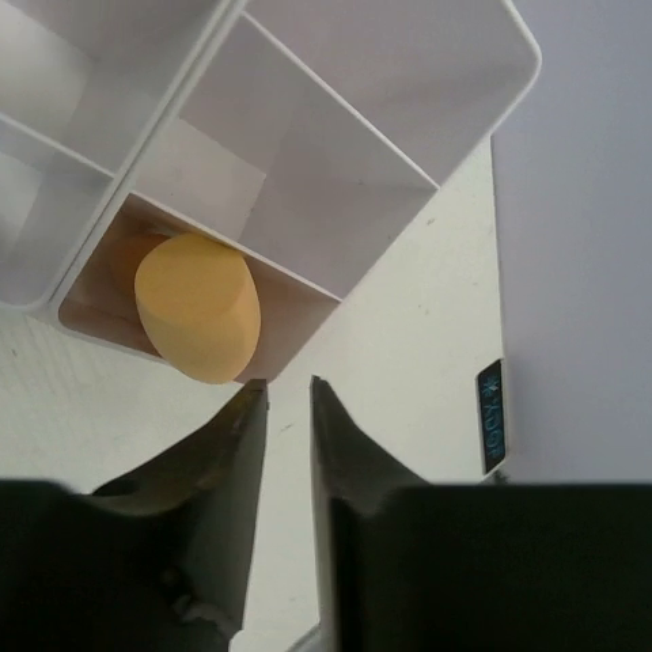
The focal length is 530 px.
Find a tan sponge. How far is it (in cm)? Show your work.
Position in the image: (198, 306)
Edge pixels: (174, 237), (226, 382)
Apparent size = √((226 − 174)² + (382 − 237)²) = 154 px
Physical size ≈ 5.5 cm
Depth = focal length × physical size ÷ apparent size = 530 × 5.5 ÷ 154 = 18.9 cm
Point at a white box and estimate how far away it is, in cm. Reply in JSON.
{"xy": [473, 82], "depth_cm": 18.7}
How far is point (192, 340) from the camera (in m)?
0.177
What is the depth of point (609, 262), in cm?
34.5
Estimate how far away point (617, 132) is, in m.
0.306
